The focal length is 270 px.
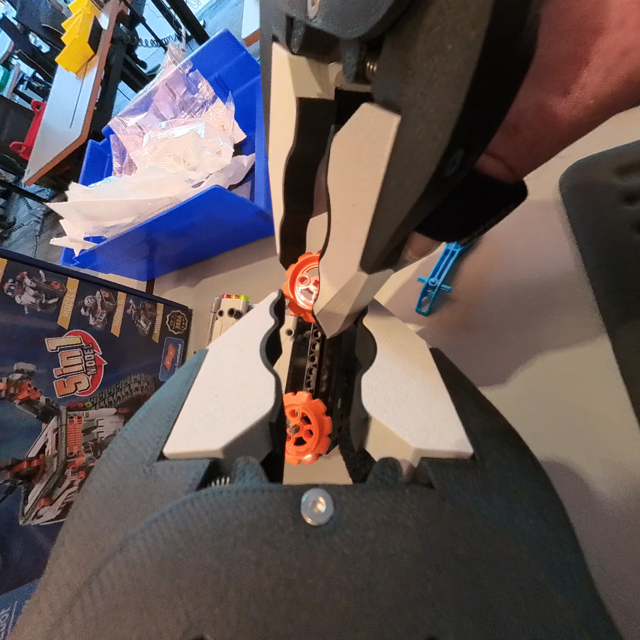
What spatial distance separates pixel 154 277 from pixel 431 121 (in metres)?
0.471

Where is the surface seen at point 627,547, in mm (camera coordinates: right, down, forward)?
(175, 129, 153)

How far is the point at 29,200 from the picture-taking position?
3937mm

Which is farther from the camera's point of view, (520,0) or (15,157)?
(15,157)

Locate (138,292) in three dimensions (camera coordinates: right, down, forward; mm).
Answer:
(-207, -32, 305)

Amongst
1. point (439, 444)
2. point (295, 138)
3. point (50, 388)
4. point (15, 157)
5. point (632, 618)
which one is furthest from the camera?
point (15, 157)

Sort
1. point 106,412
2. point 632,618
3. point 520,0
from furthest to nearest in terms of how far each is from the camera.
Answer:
point 106,412
point 632,618
point 520,0

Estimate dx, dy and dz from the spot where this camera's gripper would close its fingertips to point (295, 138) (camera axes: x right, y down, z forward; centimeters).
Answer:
(-0.9, -5.0, -5.4)

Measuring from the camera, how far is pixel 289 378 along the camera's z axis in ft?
0.602

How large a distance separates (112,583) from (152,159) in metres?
0.365

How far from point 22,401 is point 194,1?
471.2 cm

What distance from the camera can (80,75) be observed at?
1.775m

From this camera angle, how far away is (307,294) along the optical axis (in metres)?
0.145

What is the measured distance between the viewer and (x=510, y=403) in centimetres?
19.1

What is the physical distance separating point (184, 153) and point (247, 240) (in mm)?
105

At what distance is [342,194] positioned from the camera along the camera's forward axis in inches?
3.17

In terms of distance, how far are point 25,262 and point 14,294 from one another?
28mm

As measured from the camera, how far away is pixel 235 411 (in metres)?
0.071

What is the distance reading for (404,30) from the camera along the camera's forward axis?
51mm

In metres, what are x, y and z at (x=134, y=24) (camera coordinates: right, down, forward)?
(-1.395, -2.221, 2.016)

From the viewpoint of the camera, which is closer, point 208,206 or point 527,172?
point 527,172

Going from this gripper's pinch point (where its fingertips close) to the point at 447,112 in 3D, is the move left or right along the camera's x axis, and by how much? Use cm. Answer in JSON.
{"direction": "right", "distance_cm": 2.3}

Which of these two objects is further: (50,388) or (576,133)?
(50,388)

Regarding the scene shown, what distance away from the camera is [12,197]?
14.118 feet

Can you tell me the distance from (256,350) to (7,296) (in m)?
0.258

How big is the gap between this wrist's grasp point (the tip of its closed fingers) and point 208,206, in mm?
181

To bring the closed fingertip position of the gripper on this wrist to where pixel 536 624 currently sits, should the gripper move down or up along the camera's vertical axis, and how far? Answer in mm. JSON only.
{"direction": "down", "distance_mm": 58}
